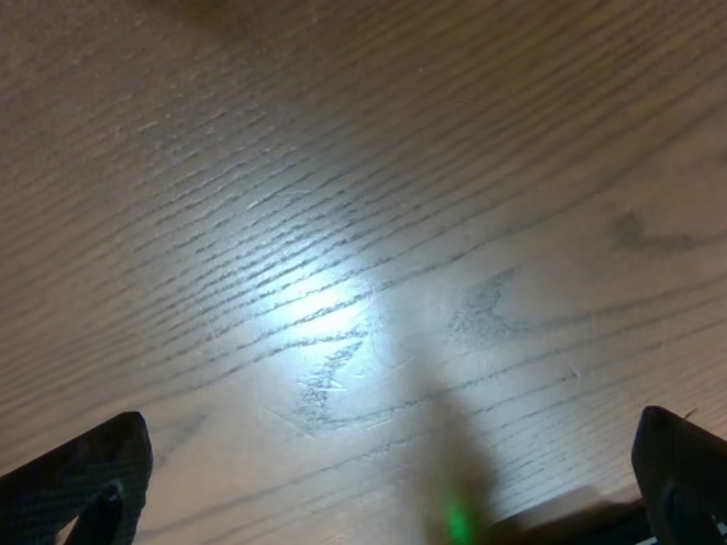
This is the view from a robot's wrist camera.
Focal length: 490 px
(1) Tell me how far into the scene pixel 496,196 sits, measured from the camera. Measure in centimetres. Number only.
Solution: 19.9
(2) Let me know the depth of pixel 37,65. Measure in centimetres. Number only.
Solution: 16.6
(3) Tell me the distance from the viewpoint to pixel 14,199. Measure in centimetres. Number only.
Solution: 18.5
(4) Let me know the depth of pixel 644,289. Measure in centimetres. Number only.
Solution: 22.7
(5) Guess how far pixel 332,344 is from the lens. Measure in centimetres. Number only.
Solution: 22.6
(6) Is pixel 191,180 less than 30cm out from the lens?
Solution: yes
